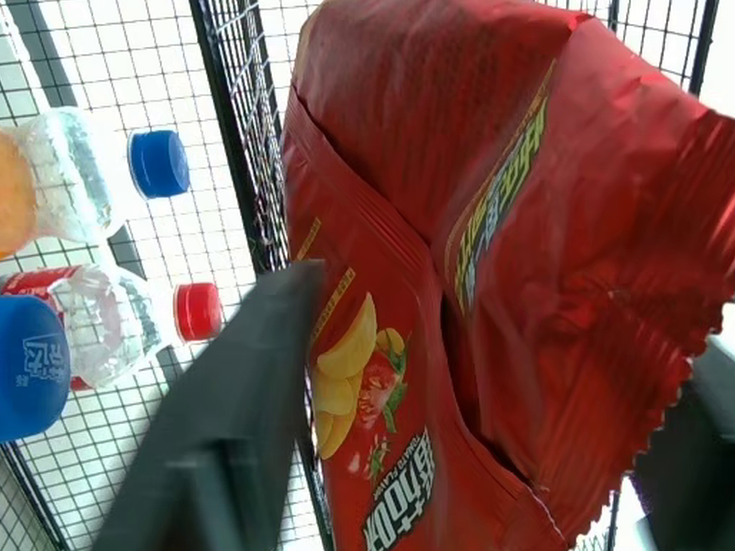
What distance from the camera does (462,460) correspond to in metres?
0.083

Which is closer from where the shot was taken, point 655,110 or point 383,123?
point 655,110

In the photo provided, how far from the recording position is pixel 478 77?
3.24 inches

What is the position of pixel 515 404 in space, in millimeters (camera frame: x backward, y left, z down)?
(-73, -19, 17)

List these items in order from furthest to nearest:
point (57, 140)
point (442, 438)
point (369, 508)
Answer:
point (57, 140) → point (369, 508) → point (442, 438)

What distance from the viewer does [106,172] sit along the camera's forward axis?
0.816 feet

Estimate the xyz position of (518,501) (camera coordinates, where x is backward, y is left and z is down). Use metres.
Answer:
(-0.074, -0.020, 0.030)

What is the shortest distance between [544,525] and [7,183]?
9.85 inches

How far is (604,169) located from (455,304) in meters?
0.031

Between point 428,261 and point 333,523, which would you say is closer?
point 428,261

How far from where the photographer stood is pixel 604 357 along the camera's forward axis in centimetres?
6.6

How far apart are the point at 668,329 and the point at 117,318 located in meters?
0.256

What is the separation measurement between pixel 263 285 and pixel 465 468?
5.2 cm

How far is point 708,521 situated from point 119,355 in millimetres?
253

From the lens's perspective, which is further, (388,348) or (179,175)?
(179,175)

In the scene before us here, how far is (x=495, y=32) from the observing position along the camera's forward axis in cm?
7.8

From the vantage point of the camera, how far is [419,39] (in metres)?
0.094

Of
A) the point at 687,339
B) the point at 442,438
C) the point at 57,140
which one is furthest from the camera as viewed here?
the point at 57,140

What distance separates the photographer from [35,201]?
25.0cm

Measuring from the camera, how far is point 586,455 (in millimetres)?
68

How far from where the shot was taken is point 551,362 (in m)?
0.068

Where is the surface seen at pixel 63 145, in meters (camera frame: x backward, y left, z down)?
(-0.245, 0.129, -0.056)

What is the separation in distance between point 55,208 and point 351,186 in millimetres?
188
